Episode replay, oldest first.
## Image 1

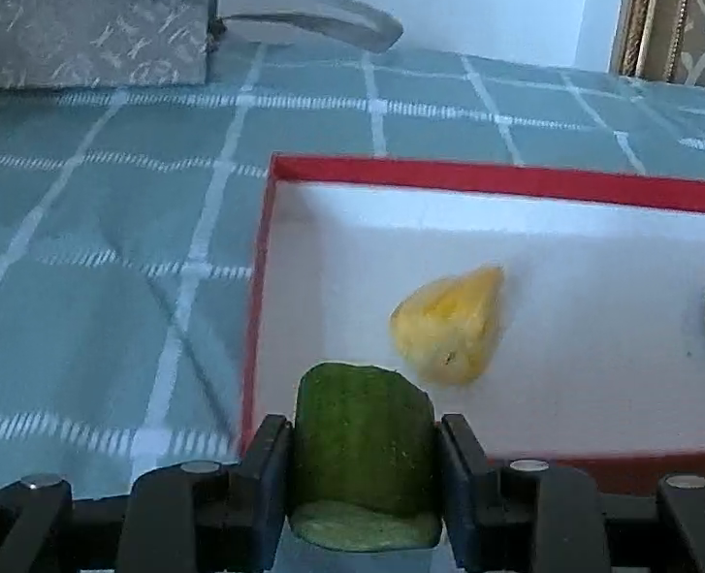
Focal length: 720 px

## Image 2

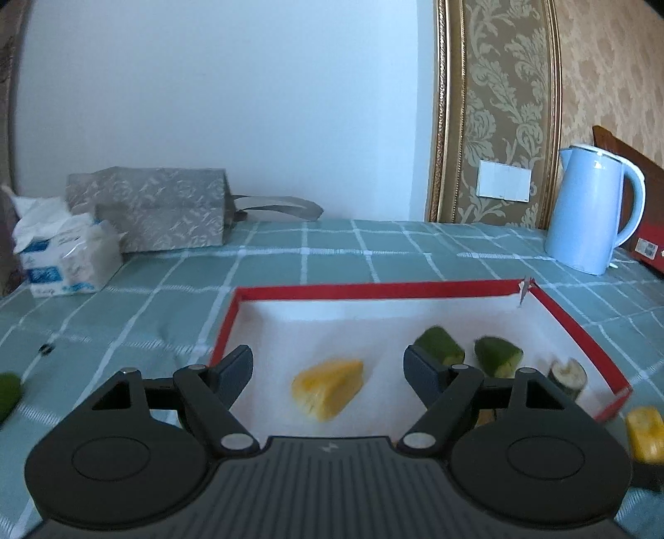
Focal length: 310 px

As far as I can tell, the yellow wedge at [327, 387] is 177 millimeters from the camera.
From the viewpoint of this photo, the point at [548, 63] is 526 millimeters away.
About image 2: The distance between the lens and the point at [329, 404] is 178 millimeters.
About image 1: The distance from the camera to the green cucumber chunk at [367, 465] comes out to 131 millimeters.
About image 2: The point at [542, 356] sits 235 millimeters from the camera.
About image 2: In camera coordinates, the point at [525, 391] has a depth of 72 millimeters.
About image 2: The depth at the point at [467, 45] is 513 millimeters.
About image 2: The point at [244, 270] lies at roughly 382 millimeters from the camera.
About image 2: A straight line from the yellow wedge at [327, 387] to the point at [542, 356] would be 210 millimeters long.
